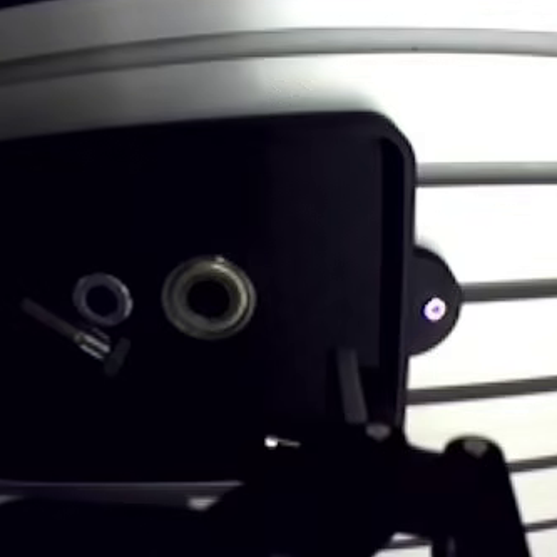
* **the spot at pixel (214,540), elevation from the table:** 6 inches.
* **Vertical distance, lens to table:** 9 inches.
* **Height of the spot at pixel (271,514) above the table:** 6 inches.
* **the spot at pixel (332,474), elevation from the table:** 5 inches.
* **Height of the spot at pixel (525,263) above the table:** 0 inches.
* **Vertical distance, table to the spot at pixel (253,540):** 6 inches.
